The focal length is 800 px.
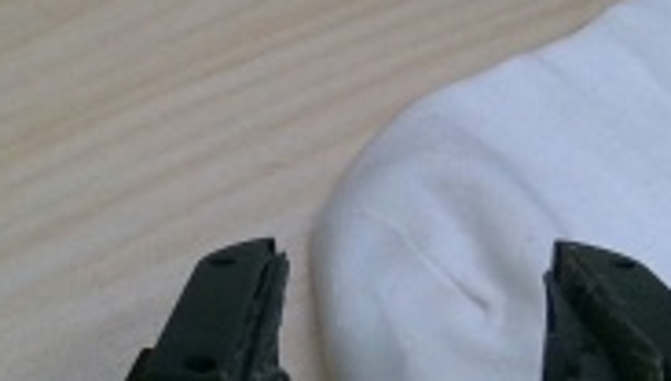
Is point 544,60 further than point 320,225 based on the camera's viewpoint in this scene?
Yes

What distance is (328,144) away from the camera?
0.520 ft

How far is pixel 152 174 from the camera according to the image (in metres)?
0.147

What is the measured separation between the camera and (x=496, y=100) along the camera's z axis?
168mm

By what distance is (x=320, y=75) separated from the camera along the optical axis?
6.64 inches

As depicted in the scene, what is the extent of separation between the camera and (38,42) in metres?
0.160

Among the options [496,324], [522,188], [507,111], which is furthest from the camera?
[507,111]

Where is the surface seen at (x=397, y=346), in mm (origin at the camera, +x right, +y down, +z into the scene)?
(9, 23, 116)

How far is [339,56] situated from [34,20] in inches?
2.43

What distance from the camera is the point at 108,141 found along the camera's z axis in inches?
5.88

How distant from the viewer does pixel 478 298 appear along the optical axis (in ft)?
0.423

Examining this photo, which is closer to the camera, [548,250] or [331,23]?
[548,250]

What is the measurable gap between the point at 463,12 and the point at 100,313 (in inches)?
4.27

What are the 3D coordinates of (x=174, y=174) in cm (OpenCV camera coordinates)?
(-3.0, -0.3, 14.8)

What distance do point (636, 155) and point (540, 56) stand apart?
0.100 feet

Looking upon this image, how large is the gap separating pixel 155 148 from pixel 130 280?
0.093 feet

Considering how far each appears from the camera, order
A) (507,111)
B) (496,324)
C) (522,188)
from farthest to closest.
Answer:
(507,111)
(522,188)
(496,324)

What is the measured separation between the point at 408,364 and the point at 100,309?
0.171 ft

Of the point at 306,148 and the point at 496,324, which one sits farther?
the point at 306,148

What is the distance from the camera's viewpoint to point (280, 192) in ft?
0.491

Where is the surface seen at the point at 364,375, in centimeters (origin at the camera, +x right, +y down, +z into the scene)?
(0.4, 2.7, 11.3)

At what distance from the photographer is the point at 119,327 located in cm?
12.8
